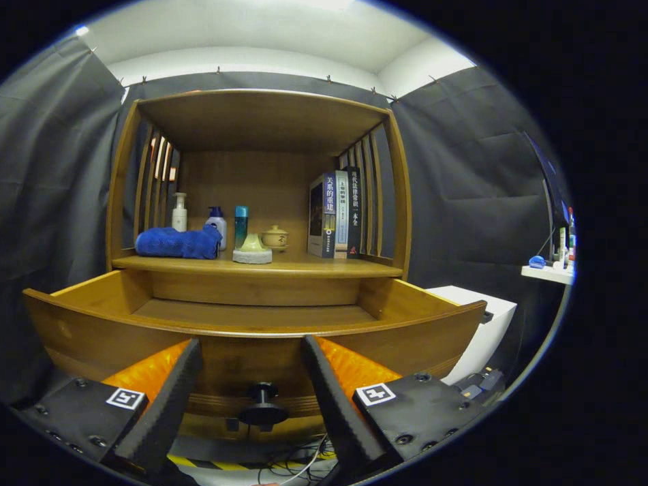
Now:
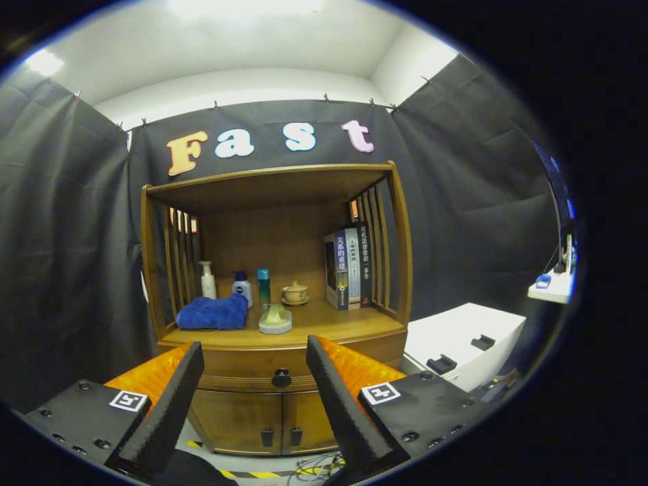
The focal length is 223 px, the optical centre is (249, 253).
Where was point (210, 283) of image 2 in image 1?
[182, 217]
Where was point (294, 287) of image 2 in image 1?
[274, 230]
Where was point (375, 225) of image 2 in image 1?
[368, 174]
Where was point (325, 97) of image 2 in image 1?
[327, 78]
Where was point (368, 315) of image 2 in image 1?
[356, 263]
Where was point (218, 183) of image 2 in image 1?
[212, 98]
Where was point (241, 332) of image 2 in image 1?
[210, 261]
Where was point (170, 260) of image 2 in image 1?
[142, 180]
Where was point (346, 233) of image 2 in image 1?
[336, 174]
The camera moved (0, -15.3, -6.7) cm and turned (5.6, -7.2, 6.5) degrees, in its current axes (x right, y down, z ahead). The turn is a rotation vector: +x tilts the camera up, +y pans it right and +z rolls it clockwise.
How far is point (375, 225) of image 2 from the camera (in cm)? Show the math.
In image 1: (368, 174)
Lens distortion: too large to triangulate
Estimated depth: about 54.9 cm
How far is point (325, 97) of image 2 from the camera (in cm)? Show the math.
In image 1: (327, 78)
Lens distortion: too large to triangulate
Estimated depth: about 136.2 cm
